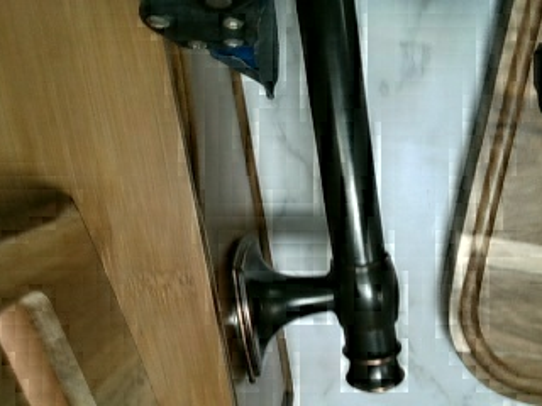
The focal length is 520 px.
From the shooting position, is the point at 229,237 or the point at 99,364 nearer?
the point at 99,364

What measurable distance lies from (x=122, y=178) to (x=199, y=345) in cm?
5.7

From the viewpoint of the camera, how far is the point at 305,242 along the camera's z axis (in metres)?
0.283

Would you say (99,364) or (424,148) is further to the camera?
(424,148)

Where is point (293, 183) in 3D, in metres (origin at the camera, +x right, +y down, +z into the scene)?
(0.012, -0.010, 0.277)

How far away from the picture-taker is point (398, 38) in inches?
10.19

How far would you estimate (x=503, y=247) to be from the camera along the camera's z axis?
261 mm

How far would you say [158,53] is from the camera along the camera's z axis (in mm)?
149

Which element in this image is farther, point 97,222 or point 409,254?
point 409,254

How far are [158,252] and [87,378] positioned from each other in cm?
3.9

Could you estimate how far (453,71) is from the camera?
0.259m

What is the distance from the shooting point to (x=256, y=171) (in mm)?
276

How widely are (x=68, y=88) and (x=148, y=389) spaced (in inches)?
3.74

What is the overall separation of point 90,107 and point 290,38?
0.457ft

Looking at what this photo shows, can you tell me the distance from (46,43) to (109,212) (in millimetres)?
51

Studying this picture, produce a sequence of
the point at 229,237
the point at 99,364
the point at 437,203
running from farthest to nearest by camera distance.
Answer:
the point at 437,203
the point at 229,237
the point at 99,364

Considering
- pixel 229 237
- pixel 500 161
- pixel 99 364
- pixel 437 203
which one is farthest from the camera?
pixel 437 203

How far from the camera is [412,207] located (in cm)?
27.5

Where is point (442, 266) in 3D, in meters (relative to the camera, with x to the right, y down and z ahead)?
(0.093, 0.035, 0.280)

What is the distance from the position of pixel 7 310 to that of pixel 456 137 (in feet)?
0.715

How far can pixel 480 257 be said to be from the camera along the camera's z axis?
263 millimetres

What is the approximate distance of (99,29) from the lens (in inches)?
5.87

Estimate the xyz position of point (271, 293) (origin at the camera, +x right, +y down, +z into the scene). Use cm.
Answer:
(0.0, 3.5, 20.5)
